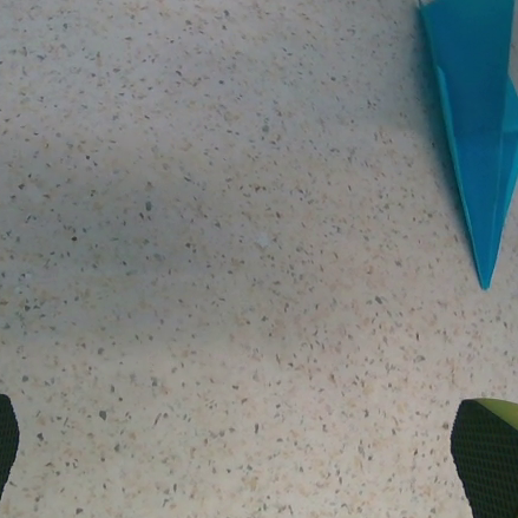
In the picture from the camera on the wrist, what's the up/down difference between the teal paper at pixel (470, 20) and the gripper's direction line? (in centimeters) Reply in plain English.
Aligning the fingers with the teal paper, as seen in the wrist camera, takes a vertical move of 7.1 centimetres up.
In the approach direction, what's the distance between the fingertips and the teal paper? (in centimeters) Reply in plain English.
Only counting the approach direction, the teal paper is forward of the fingertip plane by 26.5 centimetres.
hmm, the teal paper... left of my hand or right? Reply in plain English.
Compared with the jaws, the teal paper is off to the right.
